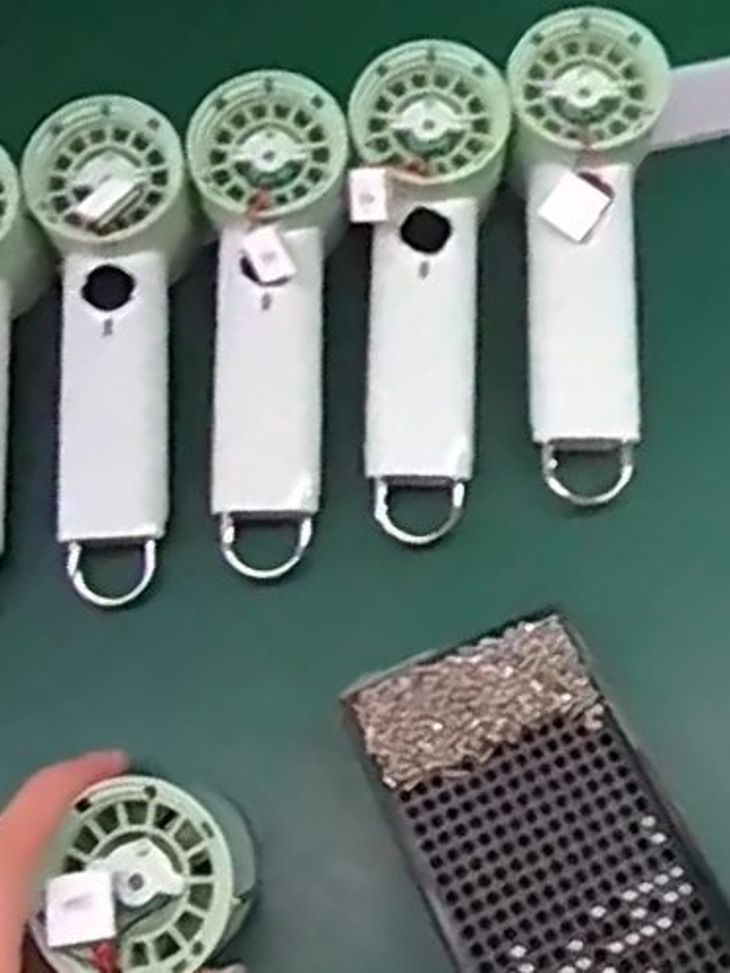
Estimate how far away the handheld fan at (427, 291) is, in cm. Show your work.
Opposite edges: (427, 39), (427, 545)
Physical size ≈ 20.5 cm
Size in pixels = 545 - 39 = 506 px
Focal length ≈ 1200 px
Depth = focal length * physical size / size in pixels = 1200 * 20.5 / 506 = 48.6 cm
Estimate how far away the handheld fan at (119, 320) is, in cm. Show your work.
Opposite edges: (93, 94), (140, 598)
Physical size ≈ 21.0 cm
Size in pixels = sqrt((140 - 93)^2 + (598 - 94)^2) = 506 px
Depth = focal length * physical size / size in pixels = 1200 * 21.0 / 506 = 49.8 cm
